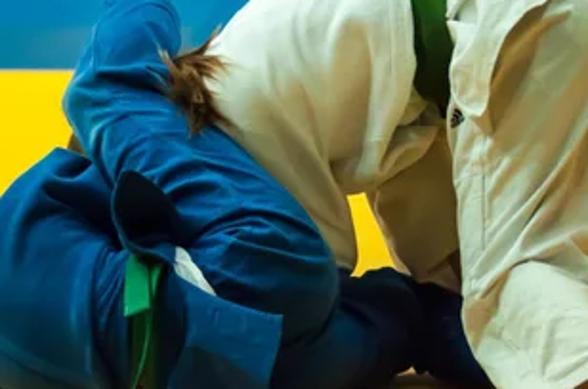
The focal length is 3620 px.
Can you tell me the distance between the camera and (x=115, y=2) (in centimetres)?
550

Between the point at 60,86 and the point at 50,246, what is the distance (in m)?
4.16

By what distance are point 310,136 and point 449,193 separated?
0.43m

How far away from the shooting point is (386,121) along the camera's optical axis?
514cm

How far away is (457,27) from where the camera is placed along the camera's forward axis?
5.04 meters

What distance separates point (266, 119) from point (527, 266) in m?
0.48

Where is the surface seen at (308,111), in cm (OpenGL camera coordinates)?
(2, 12, -519)

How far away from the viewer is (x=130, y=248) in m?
4.82

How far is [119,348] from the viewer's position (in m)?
4.83

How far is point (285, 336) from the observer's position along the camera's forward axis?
4.91m

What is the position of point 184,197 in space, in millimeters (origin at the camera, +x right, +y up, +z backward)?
(-152, -4, -5006)

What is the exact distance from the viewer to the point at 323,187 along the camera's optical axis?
5243 millimetres

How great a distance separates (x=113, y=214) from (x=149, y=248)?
0.22 ft

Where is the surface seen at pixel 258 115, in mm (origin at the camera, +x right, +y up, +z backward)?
(-50, 113, -5152)

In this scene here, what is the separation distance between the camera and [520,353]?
4.87 m

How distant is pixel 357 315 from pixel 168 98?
426 mm

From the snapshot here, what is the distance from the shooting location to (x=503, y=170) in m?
4.99

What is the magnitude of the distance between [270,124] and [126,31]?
0.27 metres
